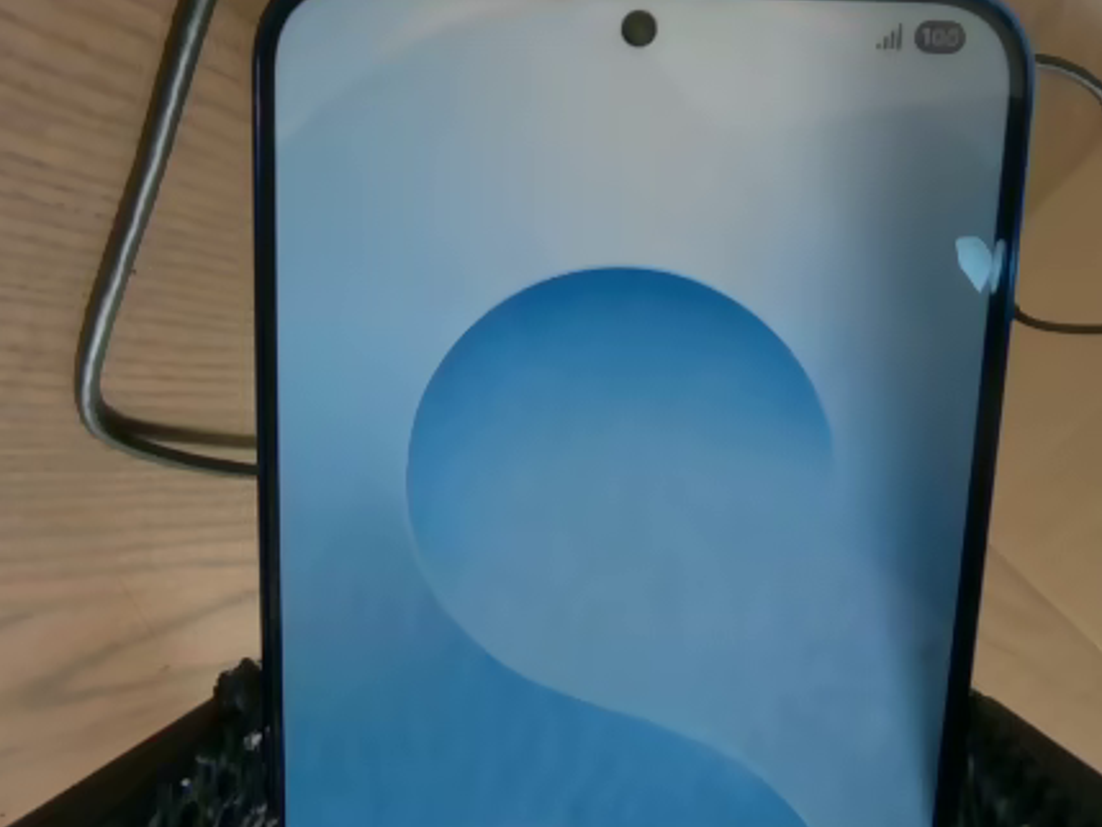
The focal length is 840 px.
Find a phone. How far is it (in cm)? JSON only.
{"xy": [640, 199], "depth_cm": 8.2}
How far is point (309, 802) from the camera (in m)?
0.091
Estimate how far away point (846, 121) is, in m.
0.080
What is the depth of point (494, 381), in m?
0.084
